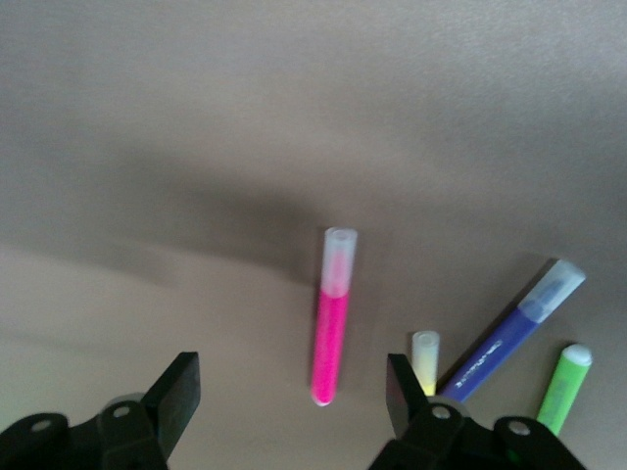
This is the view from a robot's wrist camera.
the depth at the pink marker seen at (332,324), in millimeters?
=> 212 mm
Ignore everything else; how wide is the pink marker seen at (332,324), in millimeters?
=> 17 mm
